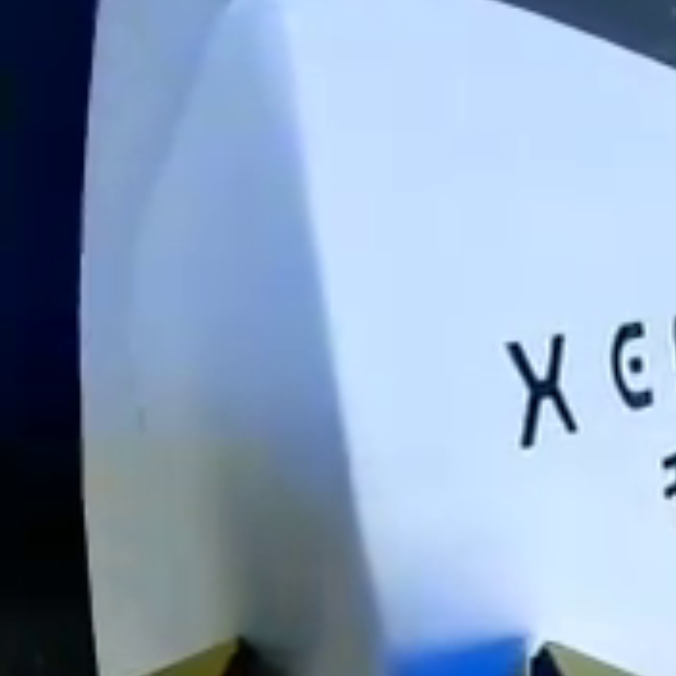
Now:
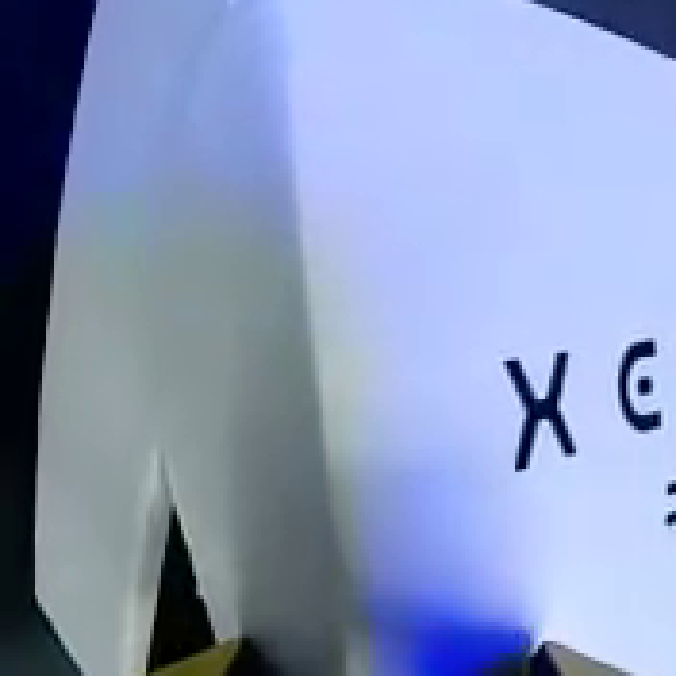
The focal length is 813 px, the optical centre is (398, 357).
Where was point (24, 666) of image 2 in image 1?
out of view
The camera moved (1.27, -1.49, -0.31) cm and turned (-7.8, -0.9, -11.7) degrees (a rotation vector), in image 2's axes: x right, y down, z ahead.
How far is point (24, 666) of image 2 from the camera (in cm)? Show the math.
Match in image 1: out of view, so can't triangulate
Depth by eye ≈ 17.9 cm
